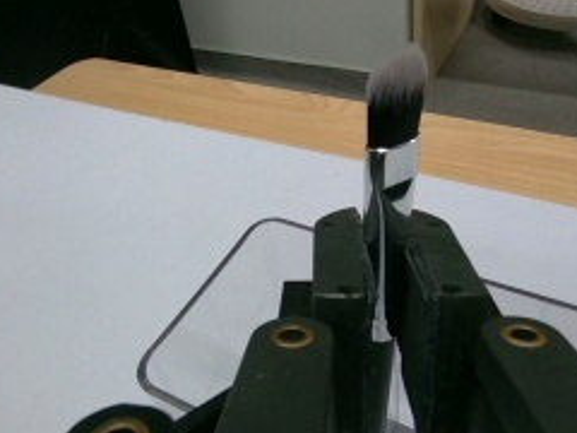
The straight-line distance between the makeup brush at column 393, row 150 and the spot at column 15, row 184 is 34.6 cm.
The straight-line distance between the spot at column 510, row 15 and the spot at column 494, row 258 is 161.2 cm.
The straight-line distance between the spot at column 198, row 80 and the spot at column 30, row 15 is 103.4 cm.
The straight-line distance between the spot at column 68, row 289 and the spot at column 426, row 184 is 21.2 cm.
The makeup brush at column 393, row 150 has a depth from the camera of 9.9 cm.
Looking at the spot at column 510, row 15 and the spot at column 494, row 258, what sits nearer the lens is the spot at column 494, row 258.
